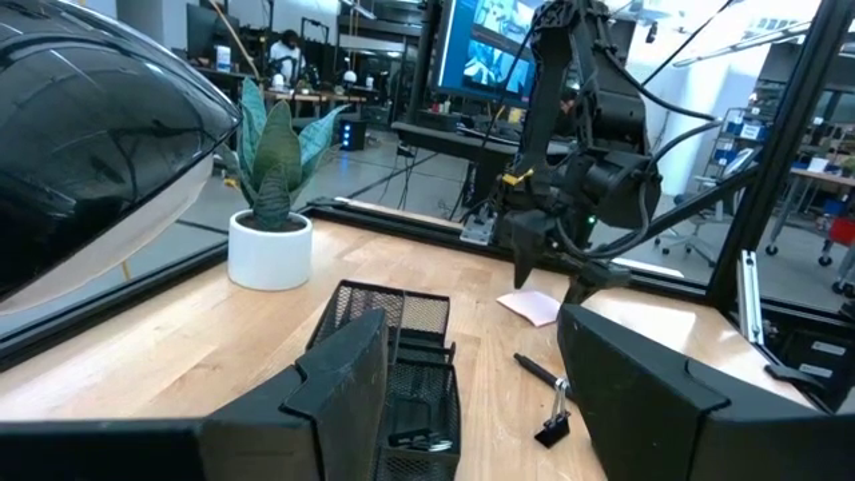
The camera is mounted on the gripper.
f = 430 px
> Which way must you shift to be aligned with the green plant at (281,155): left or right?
Left.
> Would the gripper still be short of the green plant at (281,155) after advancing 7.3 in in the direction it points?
Yes.
